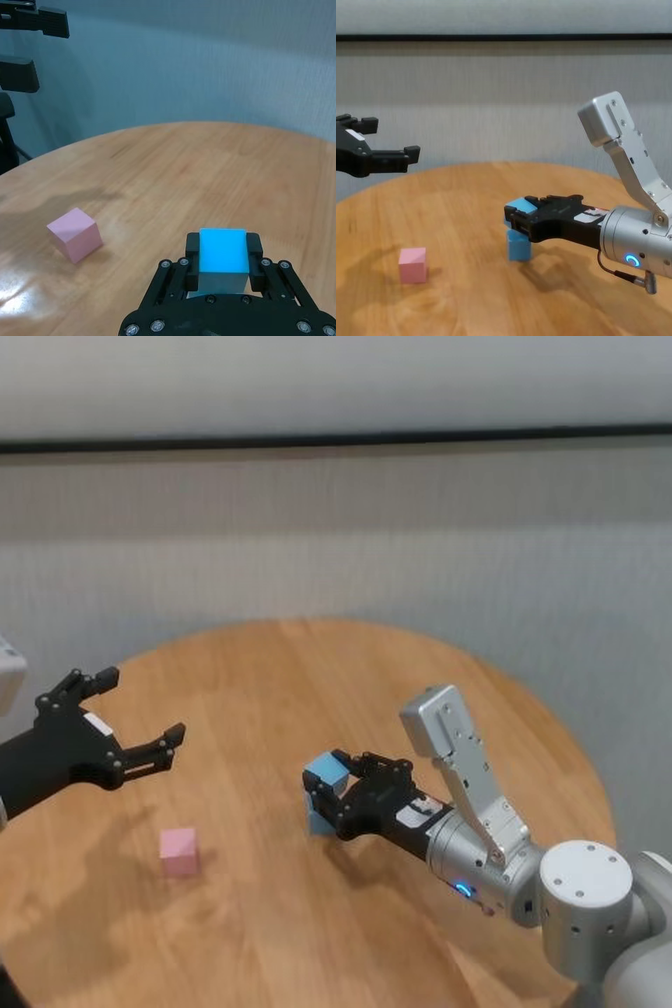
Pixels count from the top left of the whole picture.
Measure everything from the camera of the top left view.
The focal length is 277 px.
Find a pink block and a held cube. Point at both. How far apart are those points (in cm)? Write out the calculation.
Pink block: at (75, 233), depth ≈ 23.2 cm
Held cube: at (222, 253), depth ≈ 15.4 cm
Offset across the image ≈ 11.9 cm
Depth offset = 23.2 - 15.4 = 7.8 cm
Straight-line distance = sqrt(offset across the image^2 + depth offset^2) = sqrt(11.9^2 + 7.8^2) = 14.2 cm
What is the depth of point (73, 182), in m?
0.335
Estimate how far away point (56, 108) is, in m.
1.092
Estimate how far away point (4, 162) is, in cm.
93.3
